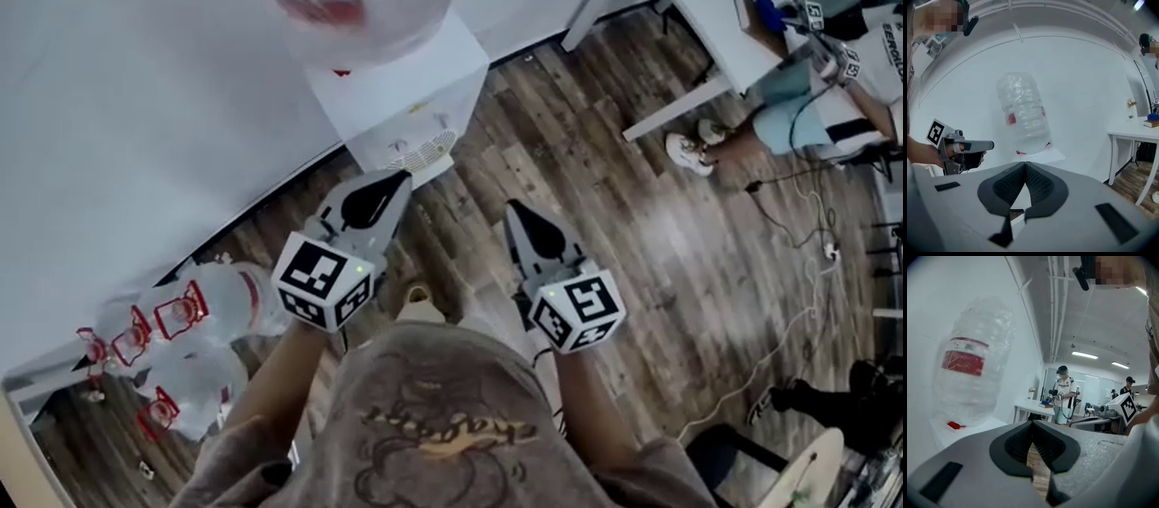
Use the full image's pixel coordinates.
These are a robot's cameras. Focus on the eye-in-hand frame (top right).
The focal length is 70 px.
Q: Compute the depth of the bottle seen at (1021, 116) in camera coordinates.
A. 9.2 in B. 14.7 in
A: B
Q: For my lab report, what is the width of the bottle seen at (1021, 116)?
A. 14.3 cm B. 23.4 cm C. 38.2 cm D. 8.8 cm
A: B
